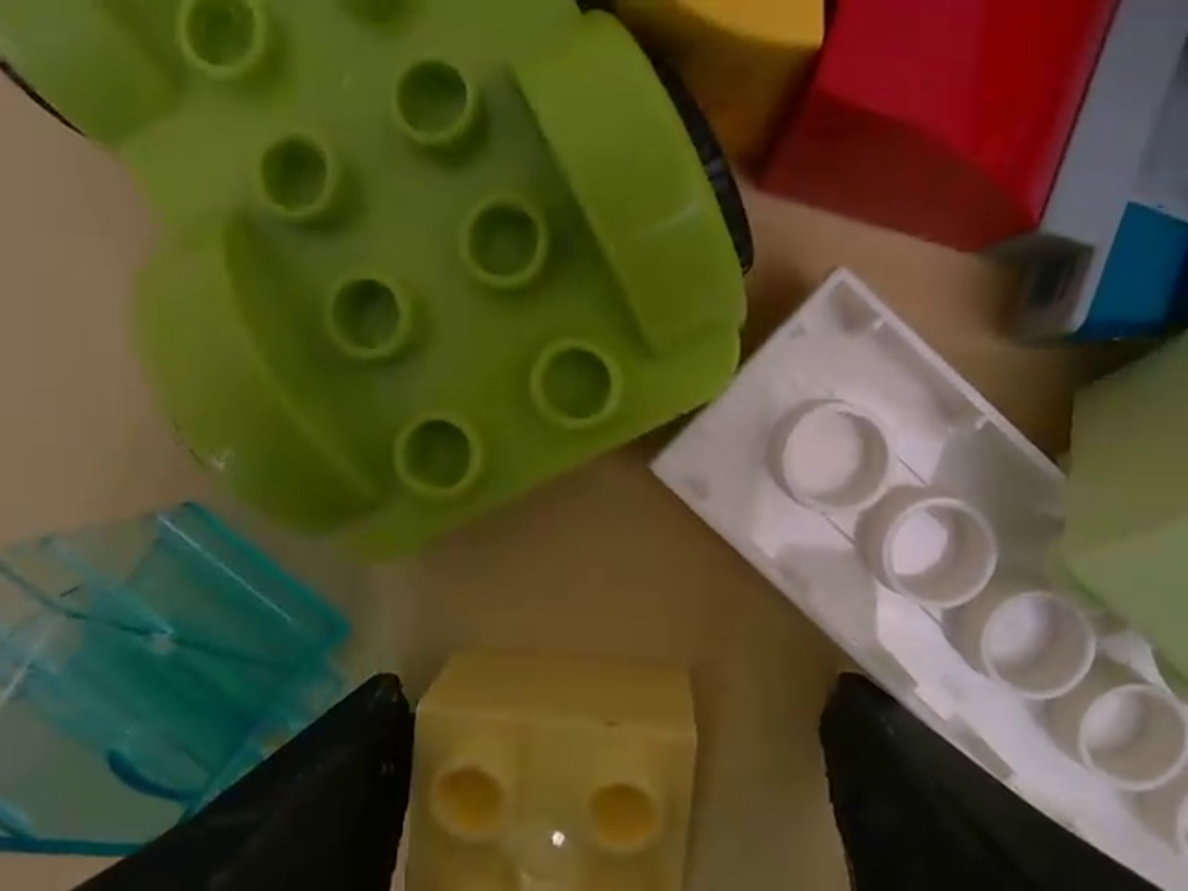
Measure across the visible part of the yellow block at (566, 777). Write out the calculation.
Actual size ≈ 3.2 cm
Edge pixels: (414, 770), (690, 784)
Size in the image = sqrt((690 - 414)^2 + (784 - 770)^2) = 276 px
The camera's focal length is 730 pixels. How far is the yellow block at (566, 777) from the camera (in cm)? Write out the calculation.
Distance = focal length * actual size / size in the image = 730 * 3.2 / 276 = 8.5 cm
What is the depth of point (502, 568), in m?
0.100
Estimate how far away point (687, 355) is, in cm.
7.4
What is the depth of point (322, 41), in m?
0.075
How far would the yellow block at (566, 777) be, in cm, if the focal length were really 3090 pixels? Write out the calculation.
Distance = focal length * actual size / size in the image = 3090 * 3.2 / 276 = 35.8 cm
